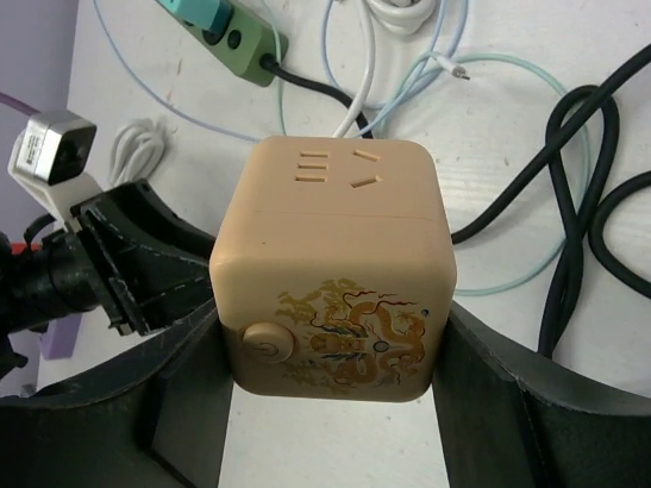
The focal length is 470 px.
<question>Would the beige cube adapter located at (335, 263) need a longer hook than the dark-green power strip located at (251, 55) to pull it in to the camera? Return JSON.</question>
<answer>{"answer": "no"}</answer>
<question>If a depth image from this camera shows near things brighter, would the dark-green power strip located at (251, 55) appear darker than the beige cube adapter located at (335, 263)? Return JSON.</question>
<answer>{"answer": "yes"}</answer>
